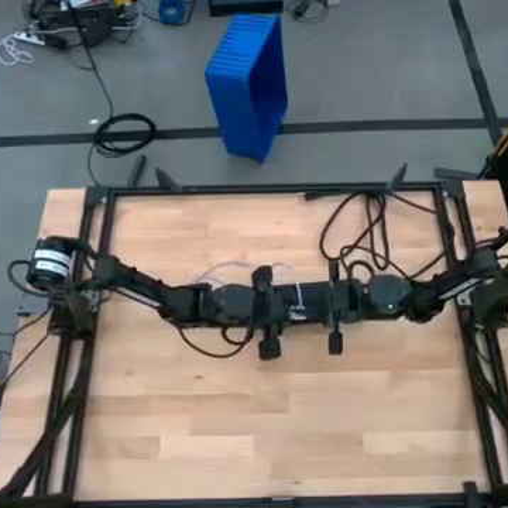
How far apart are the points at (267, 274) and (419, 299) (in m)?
0.30
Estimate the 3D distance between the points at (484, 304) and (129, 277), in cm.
68.4
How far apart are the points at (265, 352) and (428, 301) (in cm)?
32.2
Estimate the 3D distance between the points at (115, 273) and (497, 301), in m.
0.70
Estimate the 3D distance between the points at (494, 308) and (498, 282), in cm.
7.3
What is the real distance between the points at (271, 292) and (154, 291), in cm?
21.4
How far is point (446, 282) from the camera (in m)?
0.80
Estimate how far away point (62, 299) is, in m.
0.80
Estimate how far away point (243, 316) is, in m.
0.87
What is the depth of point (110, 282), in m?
0.71
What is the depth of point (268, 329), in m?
0.90
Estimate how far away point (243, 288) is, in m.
0.81
